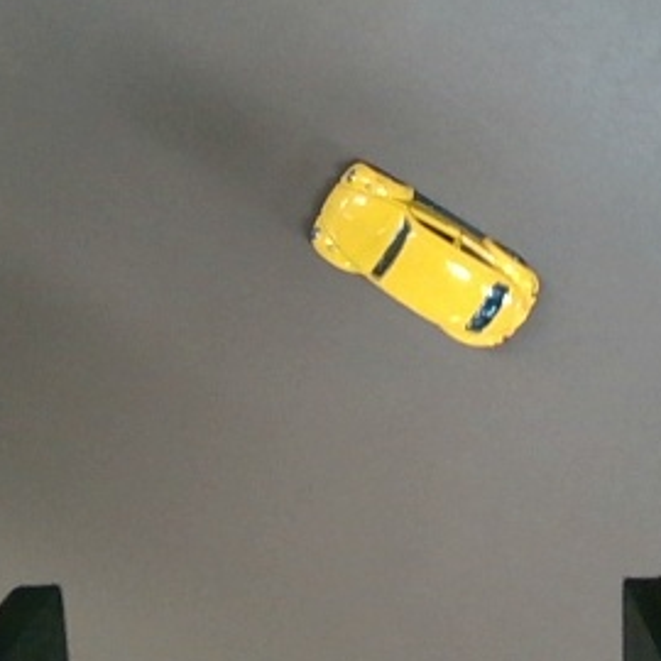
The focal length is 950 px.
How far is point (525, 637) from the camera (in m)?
0.473
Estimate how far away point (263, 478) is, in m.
0.468
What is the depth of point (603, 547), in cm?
46.0
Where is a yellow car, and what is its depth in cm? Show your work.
Position in the image: (380, 231)
Edge pixels: (326, 197), (524, 319)
Apparent size = √((524 - 326)² + (319 - 197)²) = 233 px
Actual size ≈ 10.1 cm
Depth = focal length × actual size / apparent size = 950 × 10.1 / 233 = 41.2 cm
